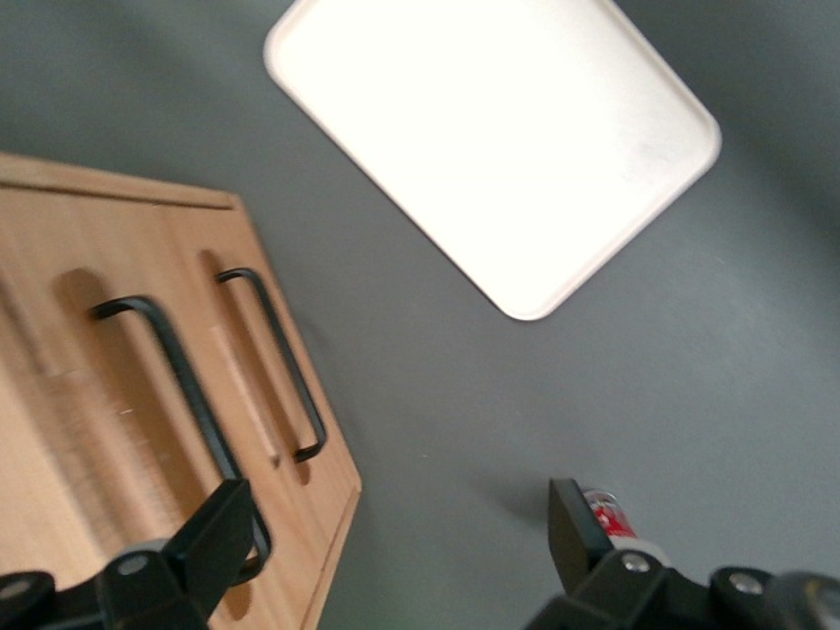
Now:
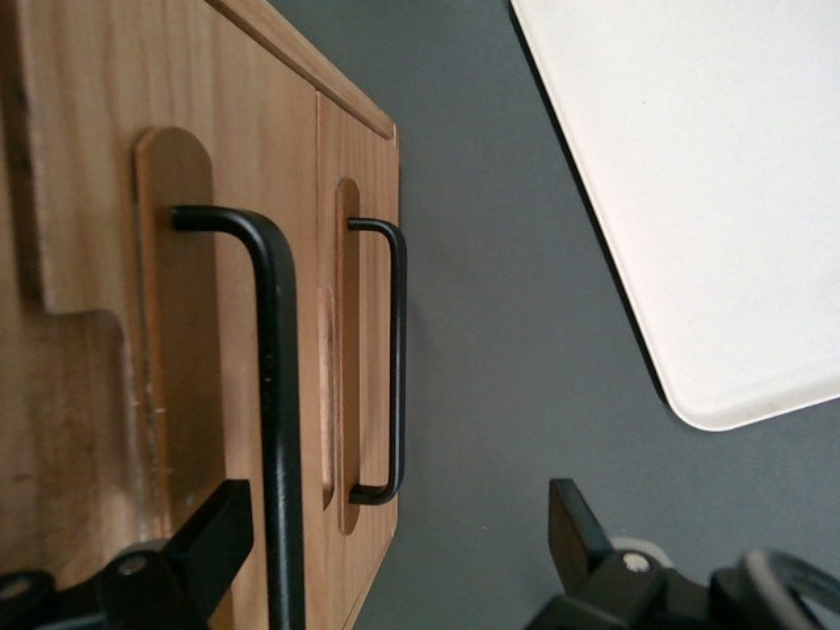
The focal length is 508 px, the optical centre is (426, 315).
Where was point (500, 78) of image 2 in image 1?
[294, 133]
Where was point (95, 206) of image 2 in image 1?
[52, 321]
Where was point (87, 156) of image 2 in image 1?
[39, 300]
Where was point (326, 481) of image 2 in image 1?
[272, 452]
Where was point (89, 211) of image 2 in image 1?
[51, 325]
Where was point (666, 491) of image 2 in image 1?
[533, 373]
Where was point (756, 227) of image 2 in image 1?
[507, 169]
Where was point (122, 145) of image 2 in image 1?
[52, 288]
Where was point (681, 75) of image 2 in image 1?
[414, 87]
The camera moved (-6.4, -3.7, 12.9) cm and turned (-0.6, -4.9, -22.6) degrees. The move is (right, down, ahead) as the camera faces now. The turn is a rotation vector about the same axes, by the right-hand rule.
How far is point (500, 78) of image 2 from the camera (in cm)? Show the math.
In image 1: (294, 133)
Lens distortion: small
Corrected for the turn = (294, 133) rotated by (0.6, 4.9, 22.6) degrees = (418, 101)
Shift in x = 418 − 500 = -82 px
Pixels from centre = 418 − 426 = -8 px
Depth = (focal length × move right − pixels from centre × move ahead) ÷ shift = (508 × (-6.4) − (-8) × 12.9) ÷ (-82) = (-3251.2 − (-103.2)) ÷ (-82) = -3148 ÷ (-82) = 38.4 cm
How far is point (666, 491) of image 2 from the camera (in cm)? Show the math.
In image 1: (533, 373)
Lens distortion: small
Corrected for the turn = (533, 373) rotated by (0.6, 4.9, 22.6) degrees = (548, 415)
Shift in x = 548 − 666 = -118 px
Pixels from centre = 548 − 426 = 122 px
Depth = (focal length × move right − pixels from centre × move ahead) ÷ shift = (508 × (-6.4) − 122 × 12.9) ÷ (-118) = (-3251.2 − 1573.8) ÷ (-118) = -4825 ÷ (-118) = 40.9 cm
